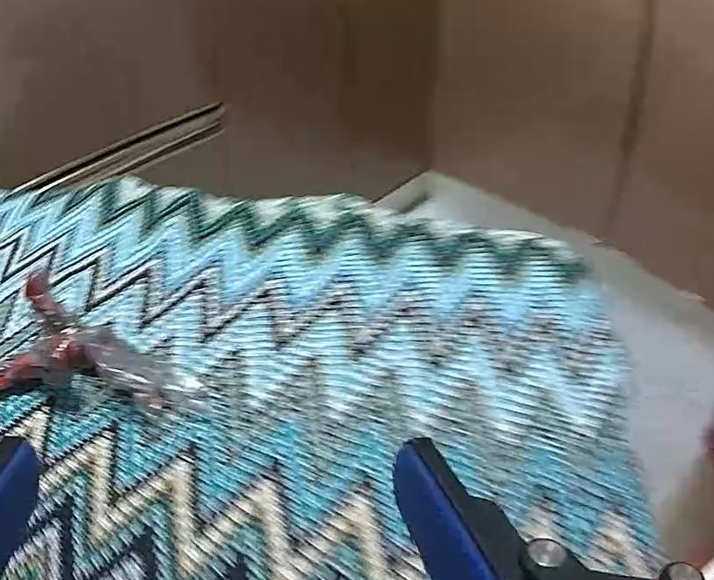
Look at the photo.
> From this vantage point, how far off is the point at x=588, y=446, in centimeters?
Approximately 24.6 cm
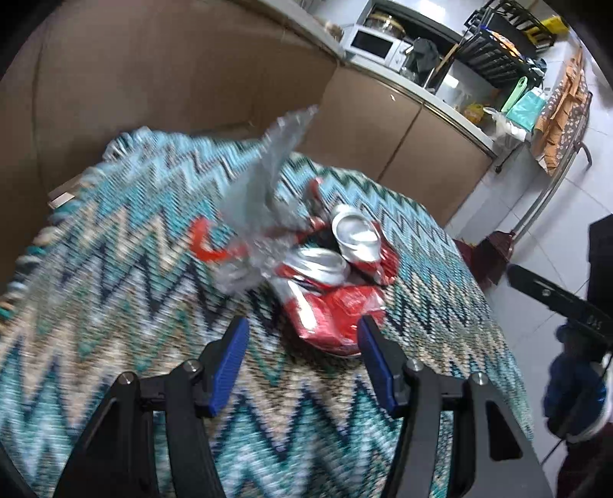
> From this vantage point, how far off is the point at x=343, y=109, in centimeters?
Approximately 98.1 cm
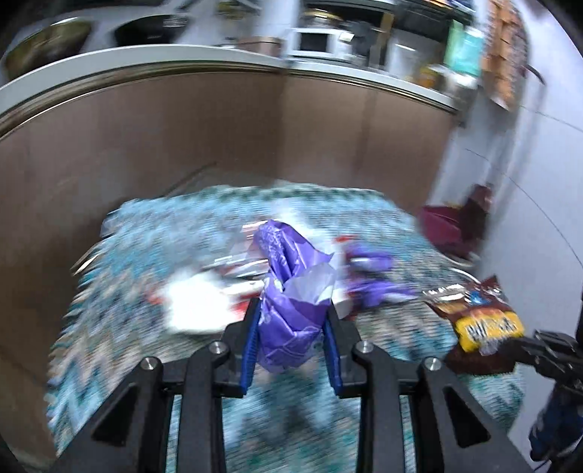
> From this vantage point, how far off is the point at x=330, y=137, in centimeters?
Approximately 113.0 cm
